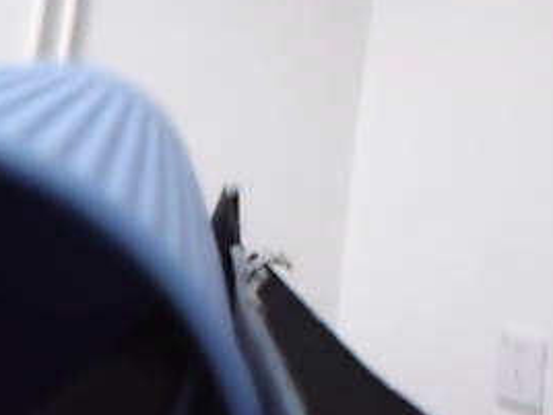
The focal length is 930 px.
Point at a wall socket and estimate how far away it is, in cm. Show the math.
Location: (521, 372)
Endpoints: (518, 411), (523, 336)
Span in pixels = sqrt((523 - 518)^2 + (411 - 336)^2) = 75 px
Actual span ≈ 10.0 cm
Depth = focal length * actual span / span in pixels = 930 * 10.0 / 75 = 124.0 cm
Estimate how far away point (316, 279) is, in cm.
167.6
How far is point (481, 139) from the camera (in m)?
1.41
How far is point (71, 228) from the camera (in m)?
0.20
